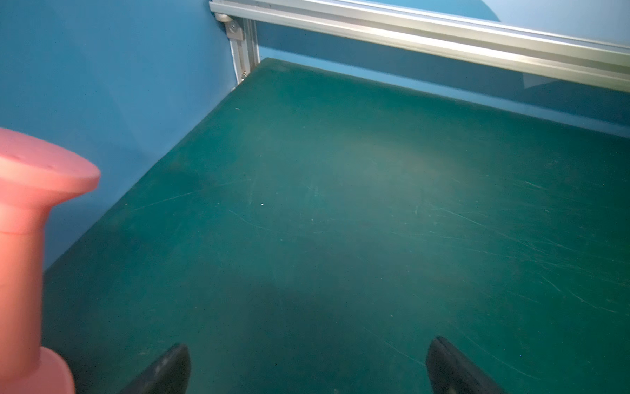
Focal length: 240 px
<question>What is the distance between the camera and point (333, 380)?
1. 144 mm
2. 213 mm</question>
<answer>1</answer>
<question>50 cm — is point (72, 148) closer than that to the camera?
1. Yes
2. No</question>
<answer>1</answer>
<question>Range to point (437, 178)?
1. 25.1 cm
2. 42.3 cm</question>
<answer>1</answer>
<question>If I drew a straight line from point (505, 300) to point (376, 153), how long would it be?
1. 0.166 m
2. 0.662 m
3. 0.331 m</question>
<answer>1</answer>
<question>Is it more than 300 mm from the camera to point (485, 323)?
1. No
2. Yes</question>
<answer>1</answer>
